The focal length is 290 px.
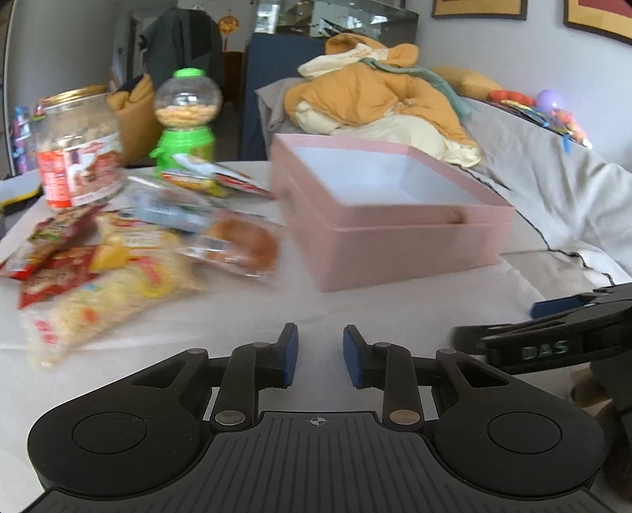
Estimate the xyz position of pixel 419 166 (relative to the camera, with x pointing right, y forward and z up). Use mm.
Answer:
(141, 380, 131)

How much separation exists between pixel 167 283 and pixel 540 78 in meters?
1.406

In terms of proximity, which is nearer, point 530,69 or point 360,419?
point 360,419

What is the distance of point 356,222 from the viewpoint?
186 mm

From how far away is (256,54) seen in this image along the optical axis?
3.977 feet

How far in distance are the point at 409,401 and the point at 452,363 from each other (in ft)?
0.082

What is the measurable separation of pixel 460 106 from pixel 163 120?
3.433ft

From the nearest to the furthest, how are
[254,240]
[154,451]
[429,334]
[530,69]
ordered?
[154,451], [429,334], [254,240], [530,69]

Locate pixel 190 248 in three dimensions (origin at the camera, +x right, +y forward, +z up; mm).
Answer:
(-86, 188, 9)

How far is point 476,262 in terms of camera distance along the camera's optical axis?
0.258 metres

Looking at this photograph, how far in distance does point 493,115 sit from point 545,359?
111.2cm

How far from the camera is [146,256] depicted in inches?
6.72

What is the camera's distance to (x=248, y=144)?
1511 millimetres

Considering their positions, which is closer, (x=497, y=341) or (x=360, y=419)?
(x=360, y=419)

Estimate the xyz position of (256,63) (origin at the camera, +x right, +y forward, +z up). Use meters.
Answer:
(-0.312, 1.248, 1.008)

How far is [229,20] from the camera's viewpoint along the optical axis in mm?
3352

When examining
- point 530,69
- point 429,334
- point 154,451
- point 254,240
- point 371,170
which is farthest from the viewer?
point 530,69

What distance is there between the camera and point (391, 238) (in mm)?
202

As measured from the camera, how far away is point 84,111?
222 mm

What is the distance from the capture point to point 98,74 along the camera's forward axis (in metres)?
2.456

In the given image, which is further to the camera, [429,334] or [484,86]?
[484,86]

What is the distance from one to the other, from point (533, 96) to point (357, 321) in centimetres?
130.1
